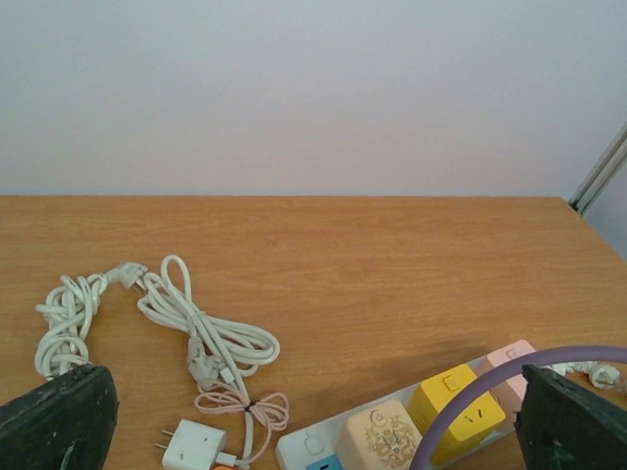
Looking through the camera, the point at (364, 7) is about 531 mm away.
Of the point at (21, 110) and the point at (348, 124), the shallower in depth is the point at (21, 110).
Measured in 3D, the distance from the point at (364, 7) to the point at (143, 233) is 414 mm.
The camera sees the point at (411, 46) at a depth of 579 mm.
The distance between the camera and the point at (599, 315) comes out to 620 mm.
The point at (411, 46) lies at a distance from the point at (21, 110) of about 512 mm.
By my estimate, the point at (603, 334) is 593 mm from the camera.
